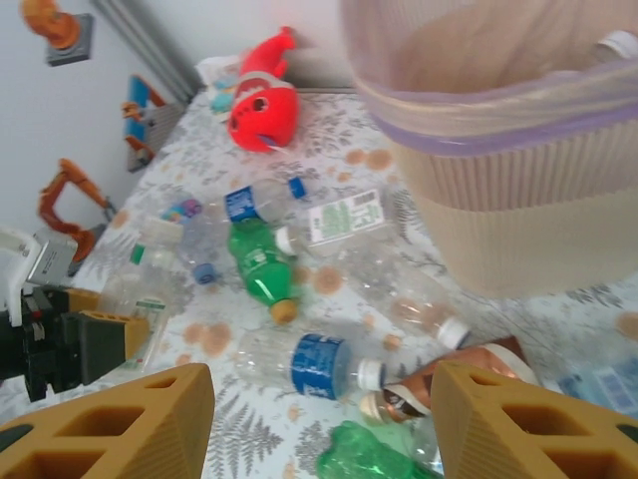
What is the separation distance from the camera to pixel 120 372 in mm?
366

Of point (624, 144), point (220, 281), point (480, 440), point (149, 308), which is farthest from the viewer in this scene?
point (220, 281)

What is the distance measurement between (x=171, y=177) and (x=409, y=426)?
600 millimetres

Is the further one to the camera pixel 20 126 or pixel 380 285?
pixel 20 126

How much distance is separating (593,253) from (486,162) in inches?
8.25

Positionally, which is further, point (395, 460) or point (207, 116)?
point (207, 116)

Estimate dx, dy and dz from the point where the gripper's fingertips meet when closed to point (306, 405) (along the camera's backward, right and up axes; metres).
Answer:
(-0.345, -0.016, -0.153)

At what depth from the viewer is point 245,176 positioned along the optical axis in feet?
2.188

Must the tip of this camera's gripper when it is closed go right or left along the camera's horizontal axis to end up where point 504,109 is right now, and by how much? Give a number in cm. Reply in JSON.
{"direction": "right", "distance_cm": 7.7}

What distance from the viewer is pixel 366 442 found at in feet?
1.152

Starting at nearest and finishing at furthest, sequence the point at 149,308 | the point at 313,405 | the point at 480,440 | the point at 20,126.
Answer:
the point at 480,440, the point at 149,308, the point at 313,405, the point at 20,126

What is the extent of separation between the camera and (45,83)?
681 millimetres

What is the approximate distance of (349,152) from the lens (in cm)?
60.0

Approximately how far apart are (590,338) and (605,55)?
0.831 feet

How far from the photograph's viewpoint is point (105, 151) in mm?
793

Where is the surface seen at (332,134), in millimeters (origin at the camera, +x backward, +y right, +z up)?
(-634, 20, 168)

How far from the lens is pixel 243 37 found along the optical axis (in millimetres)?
743

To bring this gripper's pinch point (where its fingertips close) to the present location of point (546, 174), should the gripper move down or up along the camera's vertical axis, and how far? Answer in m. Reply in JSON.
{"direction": "up", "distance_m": 0.069}

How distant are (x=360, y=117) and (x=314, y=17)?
0.582 ft

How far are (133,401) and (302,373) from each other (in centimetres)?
34.0

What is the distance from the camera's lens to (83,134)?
0.750 metres

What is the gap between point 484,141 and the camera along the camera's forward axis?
17.9 cm

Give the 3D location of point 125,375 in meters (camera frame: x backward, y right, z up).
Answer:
(-0.371, -0.186, -0.130)

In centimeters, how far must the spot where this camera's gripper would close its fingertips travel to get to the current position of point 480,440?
3.8

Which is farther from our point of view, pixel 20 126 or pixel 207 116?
pixel 207 116

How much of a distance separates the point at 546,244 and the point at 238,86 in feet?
1.691

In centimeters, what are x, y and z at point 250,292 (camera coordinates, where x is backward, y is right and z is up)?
(-49.2, -8.7, -6.8)
